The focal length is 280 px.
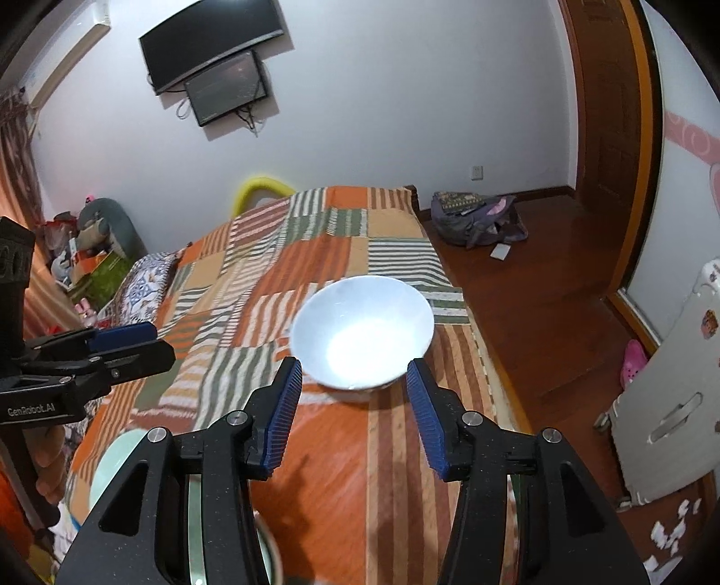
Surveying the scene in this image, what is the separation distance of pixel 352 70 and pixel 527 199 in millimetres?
1410

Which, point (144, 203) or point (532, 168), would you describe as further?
point (532, 168)

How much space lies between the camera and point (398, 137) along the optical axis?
130.8 cm

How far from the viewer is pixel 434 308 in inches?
13.30

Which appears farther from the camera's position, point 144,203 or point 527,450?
point 144,203

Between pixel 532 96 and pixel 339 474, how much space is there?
2.036 meters

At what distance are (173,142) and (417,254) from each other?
4.935 feet

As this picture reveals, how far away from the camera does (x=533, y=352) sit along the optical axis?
831 mm

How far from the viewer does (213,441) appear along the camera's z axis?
6.5cm

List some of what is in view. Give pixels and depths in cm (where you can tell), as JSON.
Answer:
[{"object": "bed", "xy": [342, 252], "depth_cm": 52.1}, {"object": "wall-mounted television", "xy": [212, 45]}]

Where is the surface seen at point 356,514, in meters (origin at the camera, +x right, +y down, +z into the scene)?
(0.003, 0.176, 0.177)

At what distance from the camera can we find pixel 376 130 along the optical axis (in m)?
1.273

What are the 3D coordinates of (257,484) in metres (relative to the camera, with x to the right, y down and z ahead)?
(-0.088, 0.173, 0.205)

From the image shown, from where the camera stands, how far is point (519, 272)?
113.0cm

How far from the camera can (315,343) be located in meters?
0.301

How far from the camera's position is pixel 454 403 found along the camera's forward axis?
86 millimetres

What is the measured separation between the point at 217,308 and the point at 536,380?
3.093 feet

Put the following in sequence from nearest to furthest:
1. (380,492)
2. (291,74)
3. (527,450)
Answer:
1. (527,450)
2. (380,492)
3. (291,74)
